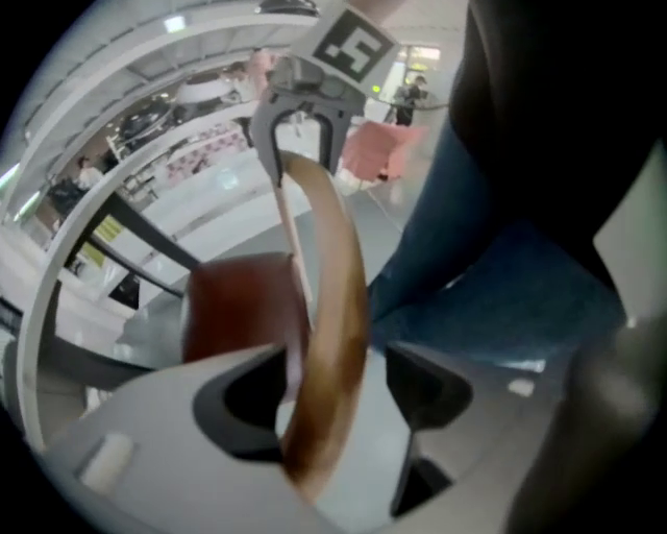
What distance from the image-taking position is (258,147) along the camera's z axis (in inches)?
5.62

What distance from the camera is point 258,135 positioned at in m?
0.13

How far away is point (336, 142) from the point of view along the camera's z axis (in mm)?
157
